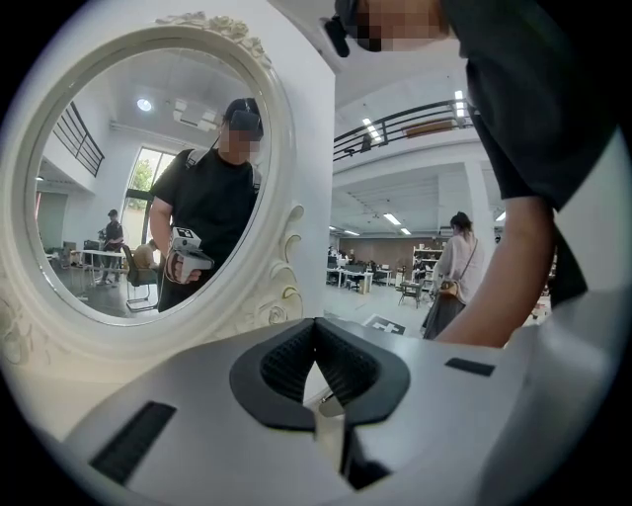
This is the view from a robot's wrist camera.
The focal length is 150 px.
The camera is separated from the spot at (272,181) by twenty-six centimetres.
The photo places the spot at (397,260) at a depth of four hundred ninety-six centimetres.
Seen from the camera, of the spot at (222,277) and the spot at (389,209) the further one is the spot at (389,209).
The range from the camera to the spot at (218,295) is twenty centimetres.
Measured from the camera, the spot at (442,176) is one hundred seventy-six centimetres away.
The estimated distance from the spot at (389,209) to the spot at (272,181) is four hundred four centimetres.
The spot at (333,120) sits forty-nine centimetres from the camera.
A straight line from the spot at (333,120) to the spot at (442,176) would be two hundred thirty-eight centimetres long.
